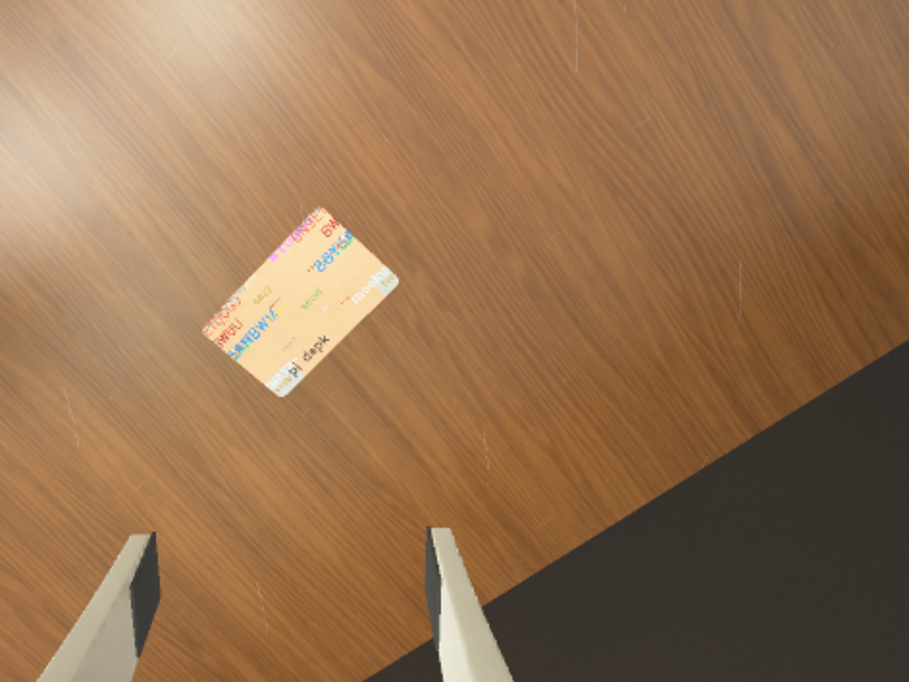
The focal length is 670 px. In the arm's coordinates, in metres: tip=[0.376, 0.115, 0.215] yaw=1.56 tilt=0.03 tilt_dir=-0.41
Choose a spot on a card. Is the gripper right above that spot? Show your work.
Card: pixel (301, 303)
Where the gripper would land: (319, 295)
Error right in the picture: about -0.009 m
Error up in the picture: about -0.004 m
Picture right, in the arm's axes = (cos(yaw), sin(yaw)) = (cos(1.56), sin(1.56)) = (0.011, 1.000)
Picture up, in the arm's axes = (-sin(yaw), cos(yaw)) = (-1.000, 0.011)
Move = error right * picture right + error up * picture up = -0.009 * (0.011, 1.000) + (-0.004) * (-1.000, 0.011) = (0.004, -0.009) m
Target = tip + move = (0.376, 0.115) + (0.004, -0.009) = (0.380, 0.106) m
Length of the move = sqrt(0.004^2 + (-0.009)^2) = 0.010 m
Lined up (within 0.02 m)? 0.010 < 0.02, so yes
